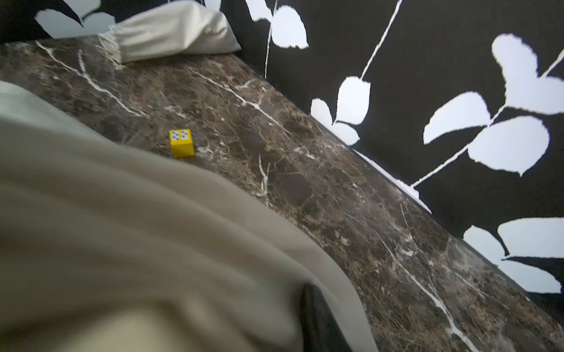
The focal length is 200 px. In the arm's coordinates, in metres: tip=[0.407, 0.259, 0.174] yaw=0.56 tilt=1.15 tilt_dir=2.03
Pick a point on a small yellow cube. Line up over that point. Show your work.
Small yellow cube: pixel (181, 143)
Spot straight below the gripper: (248, 324)
Error right in the image ≈ -0.126 m
Error up in the image ≈ 0.203 m
Image right, in the arm's axes = (cos(yaw), sin(yaw)) = (cos(0.56), sin(0.56)) = (0.847, 0.531)
Image up, in the arm's axes = (-sin(yaw), cos(yaw)) = (-0.531, 0.847)
Move = error right × image right + error up × image up = -0.126 × (0.847, 0.531) + 0.203 × (-0.531, 0.847) = (-0.215, 0.105) m
Target = tip + move = (0.407, 0.259) + (-0.215, 0.105) = (0.192, 0.364) m
Distance to move = √((-0.215)² + 0.105²) = 0.239 m
Already lined up (within 0.02 m)? 0.239 ≥ 0.02, so no
